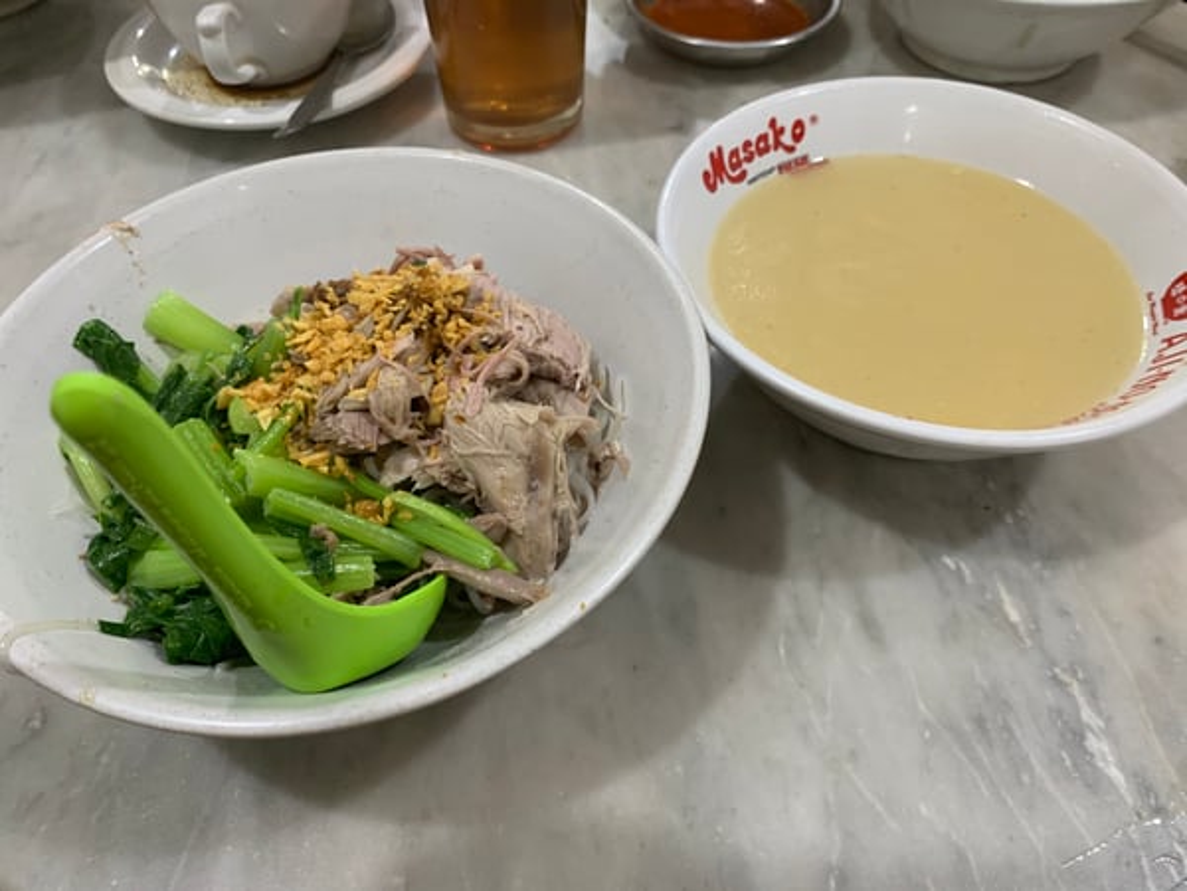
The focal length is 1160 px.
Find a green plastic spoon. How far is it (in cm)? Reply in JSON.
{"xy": [232, 551], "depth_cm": 26.0}
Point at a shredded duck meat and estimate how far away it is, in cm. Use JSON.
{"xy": [446, 396], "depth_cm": 35.2}
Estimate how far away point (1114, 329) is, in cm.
40.2
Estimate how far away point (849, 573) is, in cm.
38.6
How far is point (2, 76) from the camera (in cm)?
61.2
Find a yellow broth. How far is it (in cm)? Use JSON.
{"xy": [928, 294], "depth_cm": 42.0}
